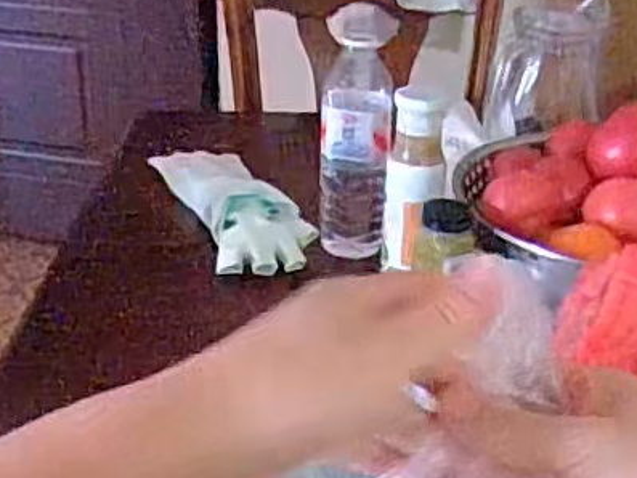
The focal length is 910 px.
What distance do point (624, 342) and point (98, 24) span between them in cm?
183.6

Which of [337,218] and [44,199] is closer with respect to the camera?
[337,218]

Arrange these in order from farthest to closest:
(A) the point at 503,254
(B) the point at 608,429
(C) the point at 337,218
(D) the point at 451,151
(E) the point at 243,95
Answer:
(E) the point at 243,95, (D) the point at 451,151, (C) the point at 337,218, (A) the point at 503,254, (B) the point at 608,429

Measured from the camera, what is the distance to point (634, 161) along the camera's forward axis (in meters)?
0.787

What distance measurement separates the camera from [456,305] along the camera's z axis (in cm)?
30.8

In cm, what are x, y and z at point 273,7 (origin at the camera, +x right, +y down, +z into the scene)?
(-6.9, -35.8, 140.4)

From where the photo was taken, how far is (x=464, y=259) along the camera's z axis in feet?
2.434

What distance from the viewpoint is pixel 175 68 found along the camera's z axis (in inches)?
89.03

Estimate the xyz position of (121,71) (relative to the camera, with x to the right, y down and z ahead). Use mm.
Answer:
(-482, -410, 2232)

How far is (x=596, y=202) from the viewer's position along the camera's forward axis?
2.568ft

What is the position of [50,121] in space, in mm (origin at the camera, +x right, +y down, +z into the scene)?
(-643, -283, 2201)

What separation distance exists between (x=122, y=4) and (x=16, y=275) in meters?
0.706

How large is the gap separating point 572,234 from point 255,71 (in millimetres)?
793

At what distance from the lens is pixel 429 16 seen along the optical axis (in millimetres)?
1410

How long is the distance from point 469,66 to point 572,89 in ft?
1.262

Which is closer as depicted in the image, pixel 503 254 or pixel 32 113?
pixel 503 254

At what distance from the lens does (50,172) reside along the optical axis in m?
2.226

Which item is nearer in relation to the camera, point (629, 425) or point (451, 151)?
point (629, 425)

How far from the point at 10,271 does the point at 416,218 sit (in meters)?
1.700

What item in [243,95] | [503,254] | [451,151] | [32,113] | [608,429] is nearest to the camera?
[608,429]

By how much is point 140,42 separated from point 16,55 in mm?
286

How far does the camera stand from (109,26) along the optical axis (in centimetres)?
215.9

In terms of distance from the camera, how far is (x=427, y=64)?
4.650ft
